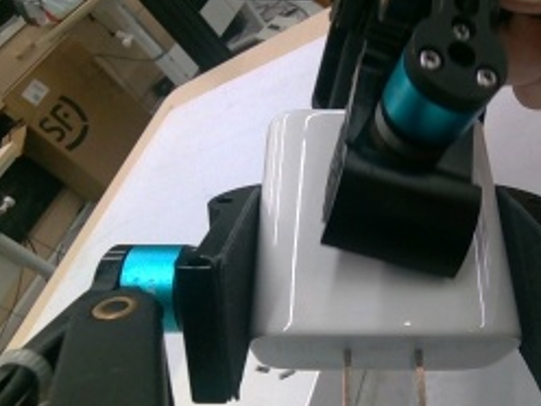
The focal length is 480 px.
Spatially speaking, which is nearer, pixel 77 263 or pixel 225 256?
pixel 225 256

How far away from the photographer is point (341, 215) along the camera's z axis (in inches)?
3.70

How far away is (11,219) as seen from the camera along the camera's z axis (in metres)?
2.43

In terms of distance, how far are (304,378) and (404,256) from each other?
0.12 metres

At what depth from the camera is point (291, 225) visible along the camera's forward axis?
0.09m

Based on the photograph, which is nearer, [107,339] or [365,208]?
[107,339]

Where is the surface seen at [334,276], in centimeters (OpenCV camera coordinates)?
(1.2, 1.4, 8.7)

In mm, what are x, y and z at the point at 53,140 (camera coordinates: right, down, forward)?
(-1005, -289, 2382)

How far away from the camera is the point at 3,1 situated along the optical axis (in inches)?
97.61

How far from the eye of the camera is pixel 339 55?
14.7 cm

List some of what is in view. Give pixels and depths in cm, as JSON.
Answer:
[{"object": "charger", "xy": [385, 273], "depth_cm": 8.6}]

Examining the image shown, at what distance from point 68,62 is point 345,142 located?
8.776 ft

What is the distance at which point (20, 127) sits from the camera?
7.734 feet

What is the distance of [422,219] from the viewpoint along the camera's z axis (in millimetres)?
85

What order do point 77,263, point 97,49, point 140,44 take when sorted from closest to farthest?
point 77,263, point 140,44, point 97,49

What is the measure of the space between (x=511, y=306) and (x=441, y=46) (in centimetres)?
4.9

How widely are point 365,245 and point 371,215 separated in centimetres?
1.2

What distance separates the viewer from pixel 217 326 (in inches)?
3.01
